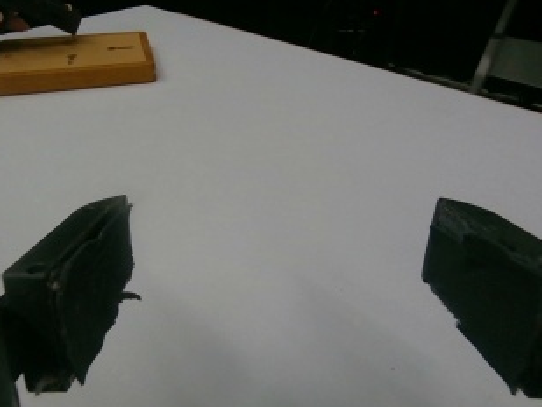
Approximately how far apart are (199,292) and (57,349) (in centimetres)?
13.8

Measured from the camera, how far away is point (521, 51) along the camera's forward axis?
1513 mm

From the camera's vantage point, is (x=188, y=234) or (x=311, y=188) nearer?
(x=188, y=234)

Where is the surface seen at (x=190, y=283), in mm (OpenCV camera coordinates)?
(-44, 43, 203)

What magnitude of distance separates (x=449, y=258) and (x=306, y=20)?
1834 millimetres

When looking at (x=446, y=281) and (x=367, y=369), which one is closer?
(x=446, y=281)

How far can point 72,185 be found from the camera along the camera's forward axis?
25.9 centimetres

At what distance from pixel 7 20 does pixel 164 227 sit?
33.2cm

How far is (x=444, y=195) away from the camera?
0.922ft

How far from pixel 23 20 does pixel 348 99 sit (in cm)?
36.2

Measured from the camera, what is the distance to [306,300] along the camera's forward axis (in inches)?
7.91

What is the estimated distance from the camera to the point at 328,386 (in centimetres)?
16.7

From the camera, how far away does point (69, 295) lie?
0.206 ft

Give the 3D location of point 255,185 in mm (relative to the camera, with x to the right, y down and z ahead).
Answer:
(-12, -13, 275)

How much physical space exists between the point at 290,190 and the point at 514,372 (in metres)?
0.205

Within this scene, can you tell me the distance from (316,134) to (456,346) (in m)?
0.203

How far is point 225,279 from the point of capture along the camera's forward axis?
207 millimetres

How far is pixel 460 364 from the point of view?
182mm

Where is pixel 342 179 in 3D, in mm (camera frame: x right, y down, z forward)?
(52, -18, 287)

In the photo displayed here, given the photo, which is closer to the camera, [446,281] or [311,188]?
[446,281]

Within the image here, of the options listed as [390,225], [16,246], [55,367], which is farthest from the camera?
[390,225]

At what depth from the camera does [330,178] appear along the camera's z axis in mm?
288

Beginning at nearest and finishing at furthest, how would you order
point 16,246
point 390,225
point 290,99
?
point 16,246
point 390,225
point 290,99
